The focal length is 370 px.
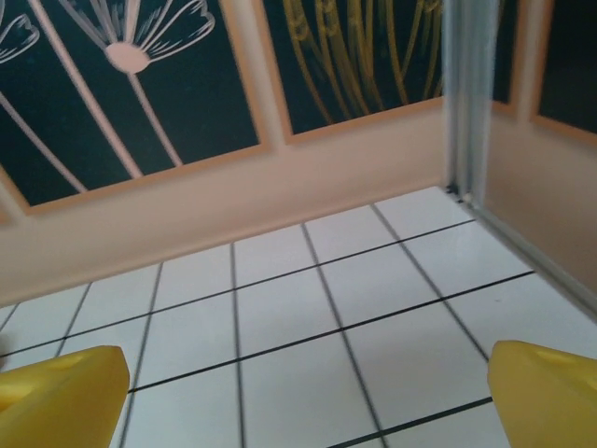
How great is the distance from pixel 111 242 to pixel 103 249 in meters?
0.018

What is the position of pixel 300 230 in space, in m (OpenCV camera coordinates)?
(0.003, 0.003, 0.497)

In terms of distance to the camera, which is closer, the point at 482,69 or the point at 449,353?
the point at 449,353

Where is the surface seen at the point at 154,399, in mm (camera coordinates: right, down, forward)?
(-127, 151, 323)

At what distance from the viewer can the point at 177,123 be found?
0.447m

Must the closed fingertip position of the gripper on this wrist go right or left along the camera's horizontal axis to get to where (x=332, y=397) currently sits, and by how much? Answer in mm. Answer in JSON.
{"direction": "right", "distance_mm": 25}

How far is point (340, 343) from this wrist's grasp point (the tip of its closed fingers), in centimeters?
25.1

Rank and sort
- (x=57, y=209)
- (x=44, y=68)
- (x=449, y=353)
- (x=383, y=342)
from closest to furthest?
(x=449, y=353) → (x=383, y=342) → (x=44, y=68) → (x=57, y=209)

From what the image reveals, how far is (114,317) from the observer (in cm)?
42.8

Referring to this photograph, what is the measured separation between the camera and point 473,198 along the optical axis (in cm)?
50.6

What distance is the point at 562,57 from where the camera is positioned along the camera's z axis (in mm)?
341

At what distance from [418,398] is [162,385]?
22.3cm

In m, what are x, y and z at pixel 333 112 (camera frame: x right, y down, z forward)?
(0.045, -0.148, 0.473)

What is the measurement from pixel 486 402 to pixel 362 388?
8.9 centimetres

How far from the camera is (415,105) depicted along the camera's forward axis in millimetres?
487

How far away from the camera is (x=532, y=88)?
384mm

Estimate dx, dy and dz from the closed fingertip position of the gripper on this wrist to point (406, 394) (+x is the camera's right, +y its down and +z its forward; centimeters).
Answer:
(8.1, 9.3, 18.7)

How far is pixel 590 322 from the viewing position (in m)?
0.296

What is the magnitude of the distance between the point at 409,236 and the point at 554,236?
0.147 meters

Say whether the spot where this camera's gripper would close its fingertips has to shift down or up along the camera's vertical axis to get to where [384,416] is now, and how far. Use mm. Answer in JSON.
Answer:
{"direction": "down", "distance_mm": 105}

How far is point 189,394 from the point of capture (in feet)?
1.051

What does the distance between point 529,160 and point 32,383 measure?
0.472 metres

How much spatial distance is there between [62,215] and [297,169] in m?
0.316

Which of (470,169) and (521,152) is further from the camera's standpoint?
(470,169)

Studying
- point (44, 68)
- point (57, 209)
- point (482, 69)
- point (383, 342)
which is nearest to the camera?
point (383, 342)

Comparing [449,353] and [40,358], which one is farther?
[40,358]

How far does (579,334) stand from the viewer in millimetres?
289
